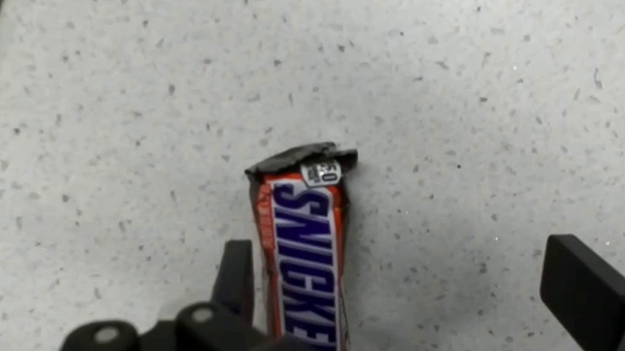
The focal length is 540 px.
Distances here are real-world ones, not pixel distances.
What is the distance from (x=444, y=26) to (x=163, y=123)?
0.098 metres

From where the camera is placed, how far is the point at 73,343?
101 millimetres

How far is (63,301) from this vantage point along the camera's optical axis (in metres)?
0.195

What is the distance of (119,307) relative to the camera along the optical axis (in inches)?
7.73

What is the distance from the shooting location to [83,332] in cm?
10.4

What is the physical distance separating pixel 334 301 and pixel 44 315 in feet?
0.359

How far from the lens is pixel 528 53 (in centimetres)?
18.2

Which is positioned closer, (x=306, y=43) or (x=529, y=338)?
(x=306, y=43)

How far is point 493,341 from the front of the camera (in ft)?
0.681

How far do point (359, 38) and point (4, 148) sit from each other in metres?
0.125

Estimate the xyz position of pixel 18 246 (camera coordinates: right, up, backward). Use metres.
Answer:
(-0.105, -0.025, -0.189)

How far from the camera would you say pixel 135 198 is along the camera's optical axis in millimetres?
187

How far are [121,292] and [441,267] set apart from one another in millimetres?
118

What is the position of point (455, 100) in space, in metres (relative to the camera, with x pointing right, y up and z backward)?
(0.048, 0.025, -0.185)

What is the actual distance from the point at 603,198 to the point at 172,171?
0.153m

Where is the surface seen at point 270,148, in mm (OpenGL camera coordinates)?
(-15, 9, -185)

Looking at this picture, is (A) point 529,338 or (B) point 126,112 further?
(A) point 529,338

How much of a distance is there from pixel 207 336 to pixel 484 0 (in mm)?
138

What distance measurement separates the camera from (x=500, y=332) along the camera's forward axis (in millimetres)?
207

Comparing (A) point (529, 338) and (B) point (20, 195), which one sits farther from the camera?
(A) point (529, 338)

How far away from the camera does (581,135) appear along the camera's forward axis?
0.190 metres
